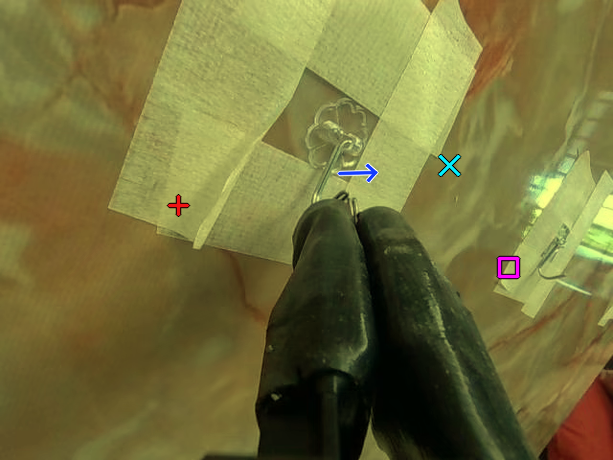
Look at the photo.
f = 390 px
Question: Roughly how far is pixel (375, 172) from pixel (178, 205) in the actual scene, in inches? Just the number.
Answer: 2.7

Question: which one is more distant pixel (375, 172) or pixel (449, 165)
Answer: pixel (449, 165)

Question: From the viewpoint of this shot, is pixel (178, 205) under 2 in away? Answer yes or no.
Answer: no

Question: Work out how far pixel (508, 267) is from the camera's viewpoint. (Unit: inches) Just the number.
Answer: 9.0

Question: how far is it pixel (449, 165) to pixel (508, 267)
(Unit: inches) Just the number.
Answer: 4.2

